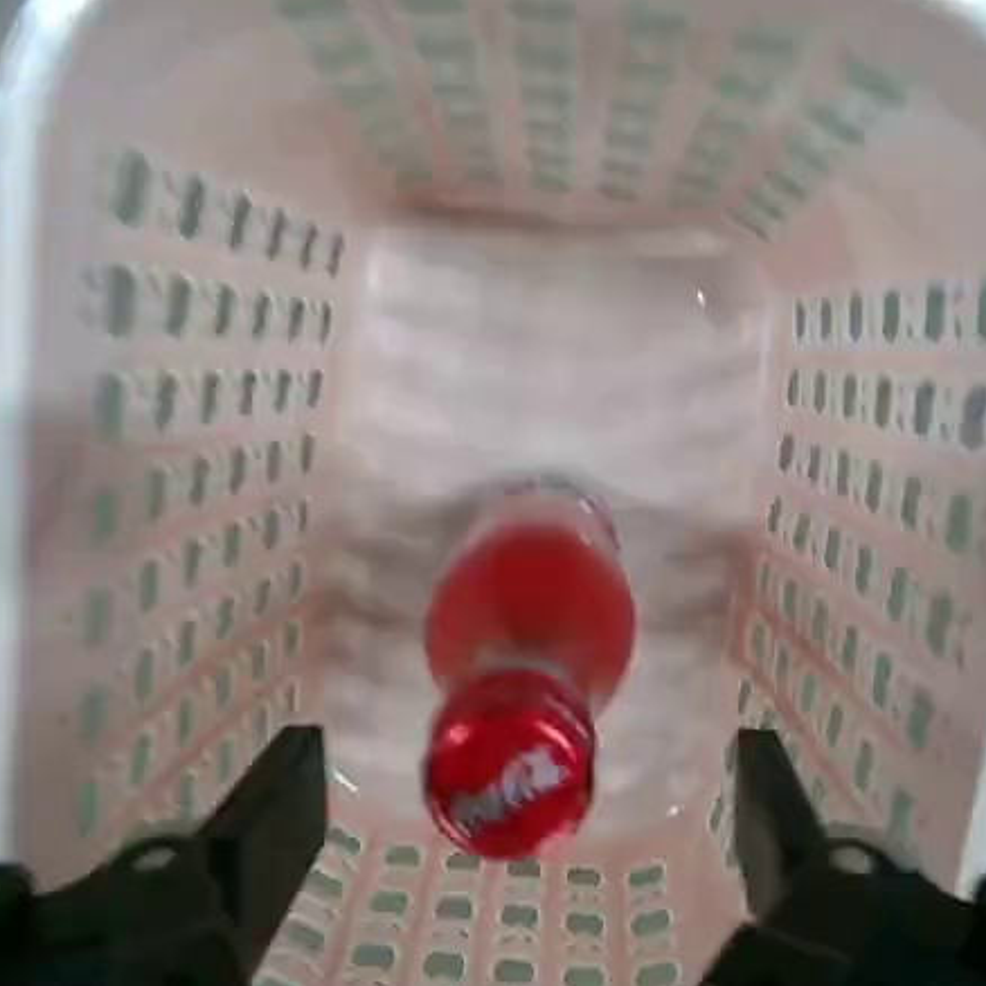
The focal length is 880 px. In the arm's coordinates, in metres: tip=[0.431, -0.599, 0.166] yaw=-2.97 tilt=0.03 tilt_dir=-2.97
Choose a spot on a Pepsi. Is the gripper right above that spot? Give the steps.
Pepsi: pixel (534, 606)
Where the gripper would land: (534, 754)
Gap right in the image ≈ 0.000 m
Gap up in the image ≈ 0.018 m
Image right, in the arm's axes = (cos(yaw), sin(yaw)) = (cos(-2.97), sin(-2.97)) = (-0.985, -0.171)
Image up, in the arm's axes = (-sin(yaw), cos(yaw)) = (0.171, -0.985)
Move = gap right * image right + gap up * image up = 0.000 * (-0.985, -0.171) + 0.018 * (0.171, -0.985) = (0.003, -0.018) m
New position = tip + move = (0.431, -0.599) + (0.003, -0.018) = (0.434, -0.617) m
Length of the move = sqrt(0.003^2 + (-0.018)^2) = 0.018 m
Lined up (within 0.02 m)? 0.018 < 0.02, so yes
